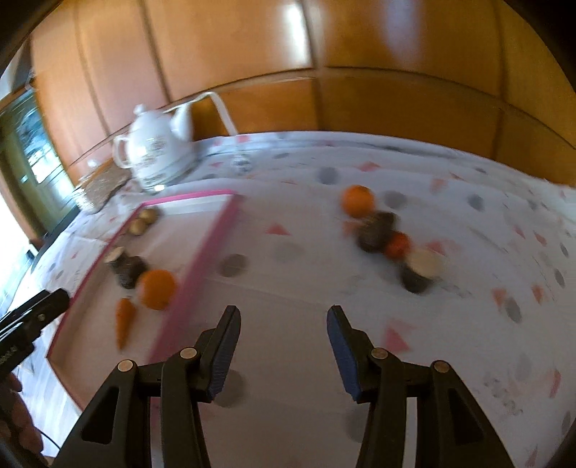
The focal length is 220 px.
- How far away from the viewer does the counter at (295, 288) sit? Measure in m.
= 0.193
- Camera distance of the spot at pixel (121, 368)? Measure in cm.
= 5.9
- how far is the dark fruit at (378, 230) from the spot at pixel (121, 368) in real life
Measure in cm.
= 20.7
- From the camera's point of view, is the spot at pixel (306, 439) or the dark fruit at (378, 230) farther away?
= dark fruit at (378, 230)
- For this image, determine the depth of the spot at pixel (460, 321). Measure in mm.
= 140
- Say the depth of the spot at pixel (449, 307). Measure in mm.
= 152
